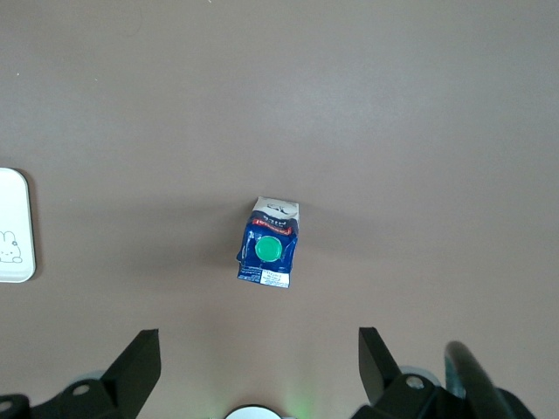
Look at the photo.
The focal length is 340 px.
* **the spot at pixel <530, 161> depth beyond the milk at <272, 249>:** 18.0cm.
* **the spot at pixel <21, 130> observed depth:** 61.0cm.
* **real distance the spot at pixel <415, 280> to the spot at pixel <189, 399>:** 53.0cm.
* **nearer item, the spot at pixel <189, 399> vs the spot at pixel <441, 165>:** The spot at pixel <441, 165>.
